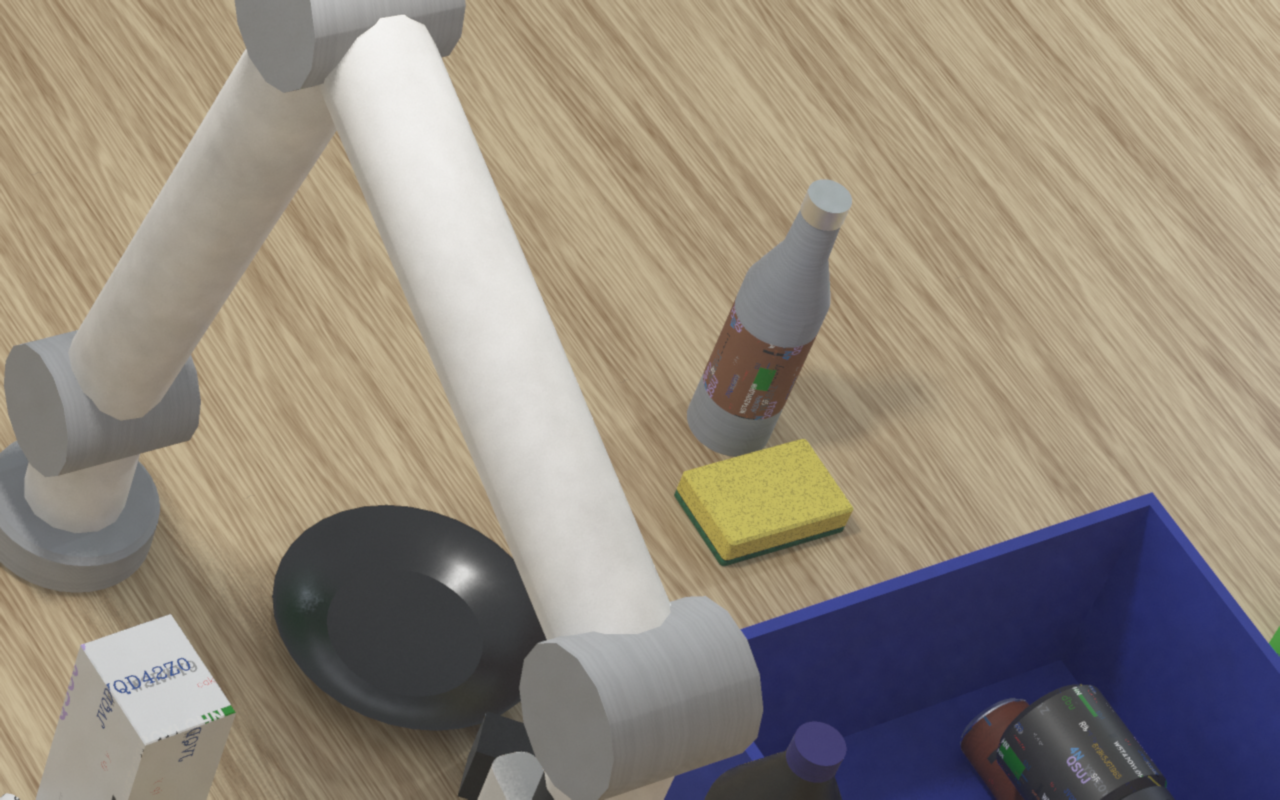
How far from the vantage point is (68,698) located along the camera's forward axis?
237.9cm

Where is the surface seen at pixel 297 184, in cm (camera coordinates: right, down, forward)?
(-19.0, -11.9, 229.4)

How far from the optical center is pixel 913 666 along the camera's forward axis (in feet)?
8.768

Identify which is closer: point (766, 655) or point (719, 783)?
point (719, 783)

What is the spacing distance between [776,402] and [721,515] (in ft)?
0.307

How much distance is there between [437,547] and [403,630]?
0.070 m

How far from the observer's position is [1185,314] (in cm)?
306.2

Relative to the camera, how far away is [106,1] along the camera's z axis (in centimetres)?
296.4

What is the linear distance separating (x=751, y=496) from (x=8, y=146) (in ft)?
1.854

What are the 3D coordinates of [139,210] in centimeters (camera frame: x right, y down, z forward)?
(-34.3, -13.0, 283.8)

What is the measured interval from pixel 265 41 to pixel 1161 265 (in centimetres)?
110.0

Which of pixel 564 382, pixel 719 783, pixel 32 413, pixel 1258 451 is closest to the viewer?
pixel 564 382

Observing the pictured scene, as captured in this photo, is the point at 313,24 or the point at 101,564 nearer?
the point at 313,24

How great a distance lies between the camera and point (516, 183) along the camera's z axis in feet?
9.704

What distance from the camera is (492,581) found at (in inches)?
105.90

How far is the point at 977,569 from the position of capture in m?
2.610

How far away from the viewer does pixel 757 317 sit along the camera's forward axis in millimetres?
2747
